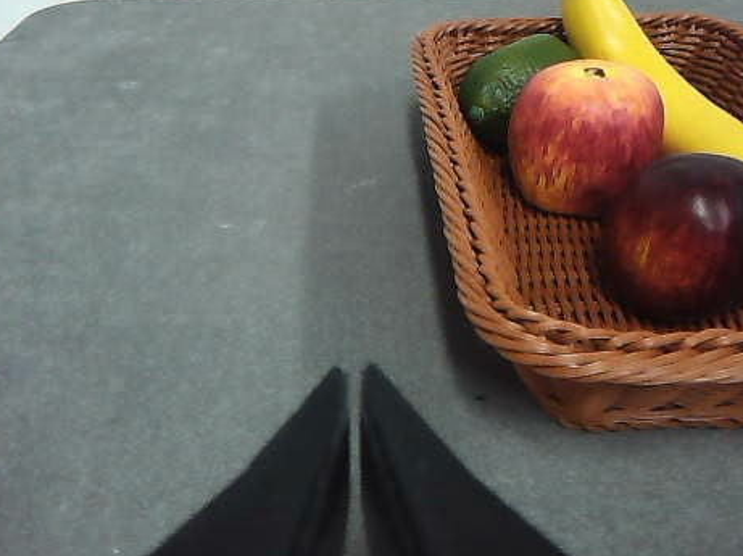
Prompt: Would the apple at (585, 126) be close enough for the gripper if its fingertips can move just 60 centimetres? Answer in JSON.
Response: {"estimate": true}

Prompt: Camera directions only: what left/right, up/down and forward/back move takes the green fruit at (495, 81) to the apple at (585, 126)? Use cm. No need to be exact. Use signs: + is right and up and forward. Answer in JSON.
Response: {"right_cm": 3, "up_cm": -3, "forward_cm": -7}

